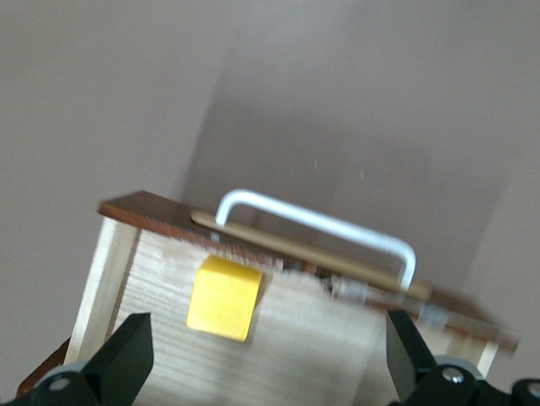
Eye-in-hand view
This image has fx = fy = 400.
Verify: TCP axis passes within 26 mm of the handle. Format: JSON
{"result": false}
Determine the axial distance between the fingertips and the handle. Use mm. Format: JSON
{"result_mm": 159}
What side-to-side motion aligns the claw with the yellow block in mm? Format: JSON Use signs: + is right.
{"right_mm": -44}
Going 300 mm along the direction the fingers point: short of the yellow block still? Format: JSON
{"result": false}
